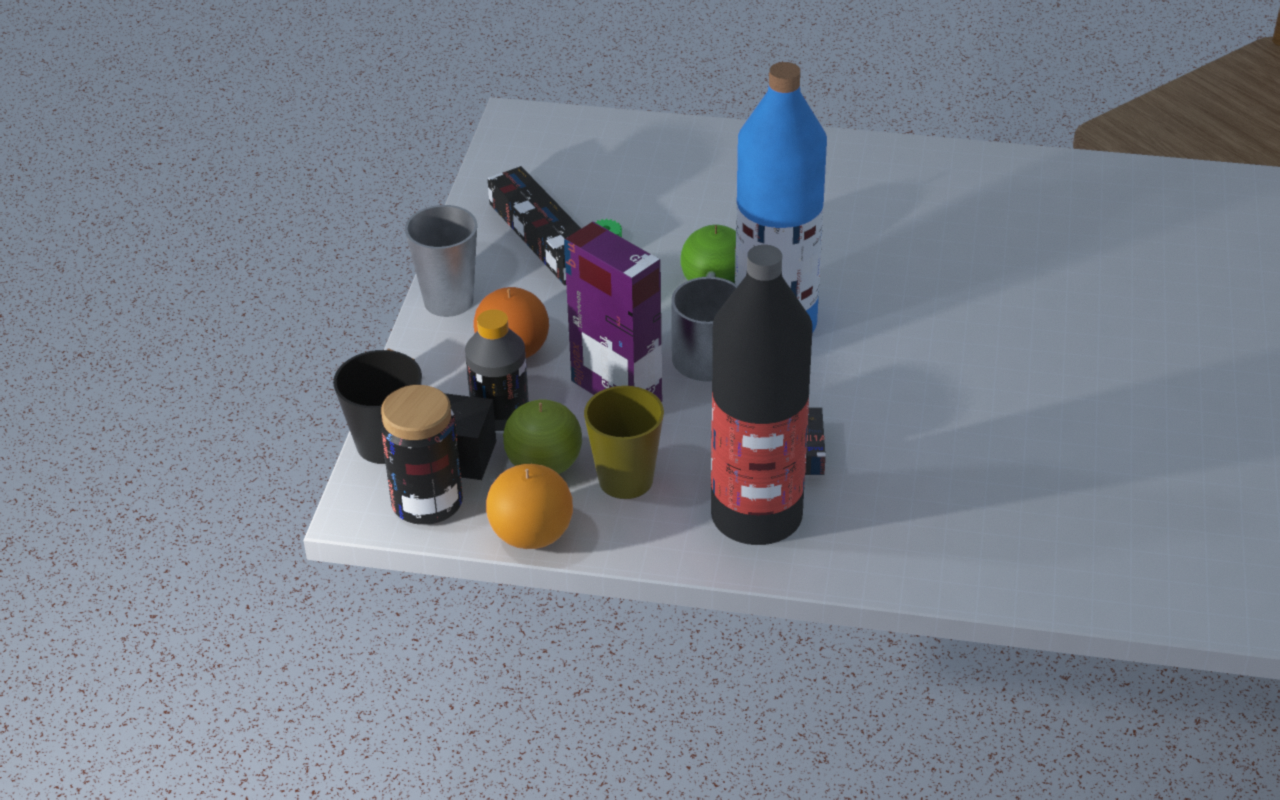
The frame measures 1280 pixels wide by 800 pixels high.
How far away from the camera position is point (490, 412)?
1996 millimetres

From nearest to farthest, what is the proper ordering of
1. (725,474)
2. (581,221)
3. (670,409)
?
(725,474) → (670,409) → (581,221)

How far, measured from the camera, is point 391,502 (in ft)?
6.412

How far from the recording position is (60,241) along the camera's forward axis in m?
3.330

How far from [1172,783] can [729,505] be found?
88.9 cm

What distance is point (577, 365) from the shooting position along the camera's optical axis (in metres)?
2.078

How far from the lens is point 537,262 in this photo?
2251 millimetres

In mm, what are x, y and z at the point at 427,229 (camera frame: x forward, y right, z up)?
(2171, -226, 181)

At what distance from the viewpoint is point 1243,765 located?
2503mm

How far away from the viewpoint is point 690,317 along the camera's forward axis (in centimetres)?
212.9

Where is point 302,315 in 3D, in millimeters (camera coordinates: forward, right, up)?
(3178, -525, 131)

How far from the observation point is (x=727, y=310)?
1.783 metres

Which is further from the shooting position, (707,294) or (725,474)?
(707,294)

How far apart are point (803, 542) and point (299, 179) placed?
1.761 metres

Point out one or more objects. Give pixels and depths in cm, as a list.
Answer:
- bottle [497, 365]: 199.2 cm

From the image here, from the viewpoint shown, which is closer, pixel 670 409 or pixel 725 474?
pixel 725 474

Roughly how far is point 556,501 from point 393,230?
5.031ft

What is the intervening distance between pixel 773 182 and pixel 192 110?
1877 millimetres
